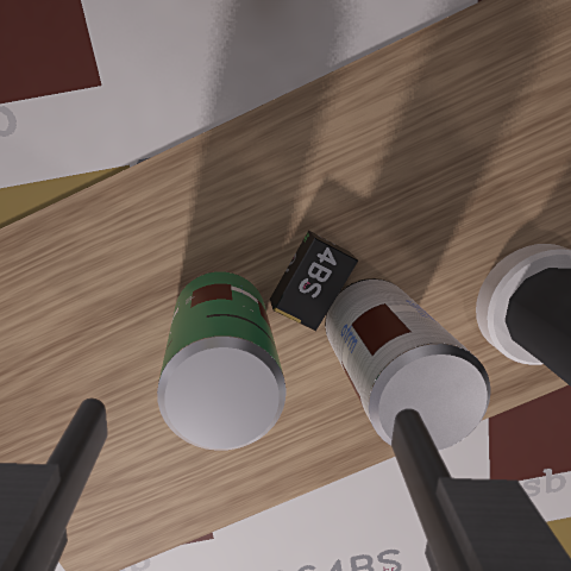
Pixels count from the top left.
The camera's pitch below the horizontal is 70 degrees.
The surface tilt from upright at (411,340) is 0 degrees.
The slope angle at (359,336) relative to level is 90 degrees.
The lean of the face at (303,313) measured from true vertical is 90 degrees.
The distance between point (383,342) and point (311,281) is 7.8 centimetres.
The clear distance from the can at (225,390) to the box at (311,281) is 0.5 centimetres.
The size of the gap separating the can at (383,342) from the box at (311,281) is 0.6 centimetres.
